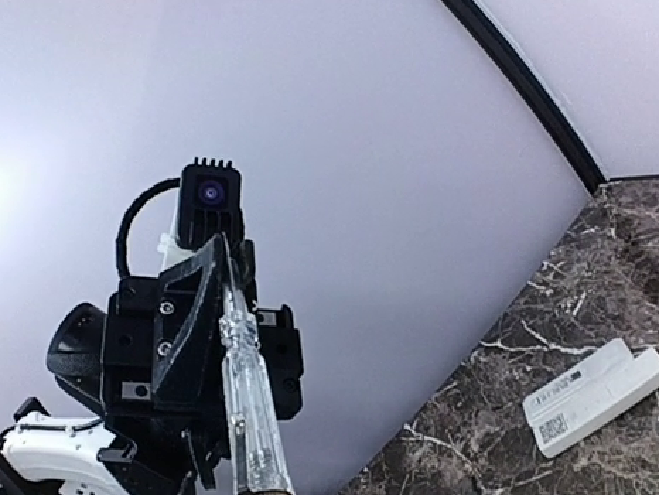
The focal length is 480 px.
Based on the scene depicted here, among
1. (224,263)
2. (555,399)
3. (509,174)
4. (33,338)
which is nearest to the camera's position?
(224,263)

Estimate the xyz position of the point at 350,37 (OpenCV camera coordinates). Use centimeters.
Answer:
(3.0, -30.8, 66.7)

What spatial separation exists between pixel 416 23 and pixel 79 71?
1.637 ft

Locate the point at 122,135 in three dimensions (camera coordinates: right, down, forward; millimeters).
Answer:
(-271, -150, 587)

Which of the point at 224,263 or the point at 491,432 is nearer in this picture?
the point at 224,263

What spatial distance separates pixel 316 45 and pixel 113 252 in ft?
1.305

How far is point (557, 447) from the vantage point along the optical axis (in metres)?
0.407

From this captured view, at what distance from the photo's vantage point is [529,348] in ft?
1.881

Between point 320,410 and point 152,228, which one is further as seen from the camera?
point 320,410

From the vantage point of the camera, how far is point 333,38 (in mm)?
660

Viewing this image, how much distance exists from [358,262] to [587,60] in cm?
45.2

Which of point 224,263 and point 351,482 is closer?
point 224,263

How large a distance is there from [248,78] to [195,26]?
10.8 centimetres

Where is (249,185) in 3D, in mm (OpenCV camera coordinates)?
(-105, -82, 633)

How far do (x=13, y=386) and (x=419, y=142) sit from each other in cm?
67.9

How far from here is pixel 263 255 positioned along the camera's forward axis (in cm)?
64.0

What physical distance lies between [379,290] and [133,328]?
0.486 metres

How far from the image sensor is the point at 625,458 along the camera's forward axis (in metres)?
0.348

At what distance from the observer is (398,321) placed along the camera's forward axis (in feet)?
2.268

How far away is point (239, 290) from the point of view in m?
0.168

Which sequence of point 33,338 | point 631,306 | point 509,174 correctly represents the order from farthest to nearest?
point 509,174 → point 33,338 → point 631,306

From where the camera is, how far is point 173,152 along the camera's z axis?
1.988 ft

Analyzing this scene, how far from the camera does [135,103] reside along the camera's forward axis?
590 mm
